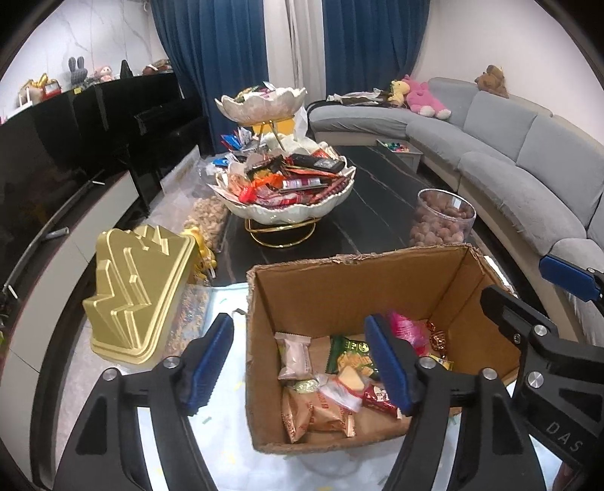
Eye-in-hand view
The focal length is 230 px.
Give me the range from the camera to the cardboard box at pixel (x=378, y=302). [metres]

approximately 0.246 metres

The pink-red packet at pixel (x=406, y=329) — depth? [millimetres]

approximately 240 millimetres

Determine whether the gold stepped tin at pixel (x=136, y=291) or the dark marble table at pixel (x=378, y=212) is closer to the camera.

the gold stepped tin

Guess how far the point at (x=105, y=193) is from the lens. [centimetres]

approximately 95.6 centimetres

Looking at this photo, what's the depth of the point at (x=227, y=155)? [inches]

approximately 23.5 inches

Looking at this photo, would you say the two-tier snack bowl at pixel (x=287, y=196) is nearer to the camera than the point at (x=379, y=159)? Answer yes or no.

yes

